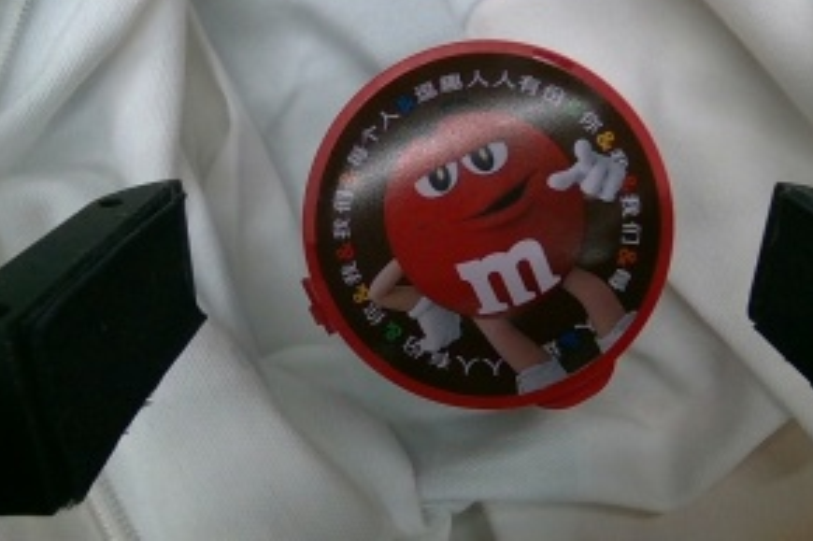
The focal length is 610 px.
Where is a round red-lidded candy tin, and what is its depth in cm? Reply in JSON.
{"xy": [489, 197], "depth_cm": 10.3}
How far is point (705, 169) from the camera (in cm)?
16.8
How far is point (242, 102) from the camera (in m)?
0.18
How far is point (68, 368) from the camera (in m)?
0.07
